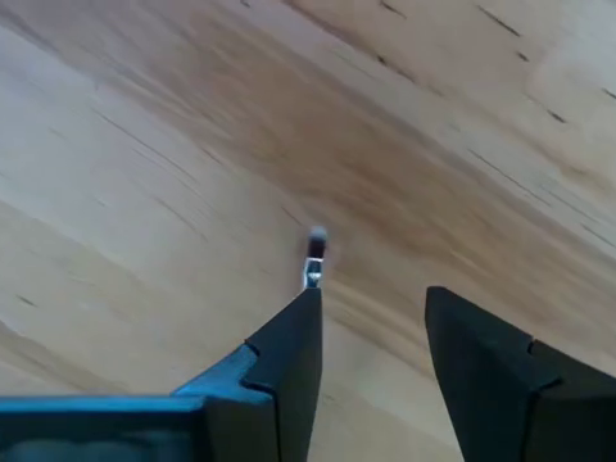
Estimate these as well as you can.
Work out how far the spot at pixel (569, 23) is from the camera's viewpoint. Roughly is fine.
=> Roughly 106 millimetres.
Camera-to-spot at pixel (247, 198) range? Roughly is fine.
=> I'd say 120 millimetres.
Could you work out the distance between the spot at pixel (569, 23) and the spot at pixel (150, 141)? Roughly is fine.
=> That's roughly 120 millimetres.
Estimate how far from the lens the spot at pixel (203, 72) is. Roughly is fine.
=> It's about 116 millimetres away.
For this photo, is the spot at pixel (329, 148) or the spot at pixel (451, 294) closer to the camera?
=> It's the spot at pixel (451, 294).
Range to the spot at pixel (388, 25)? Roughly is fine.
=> About 110 millimetres from the camera.
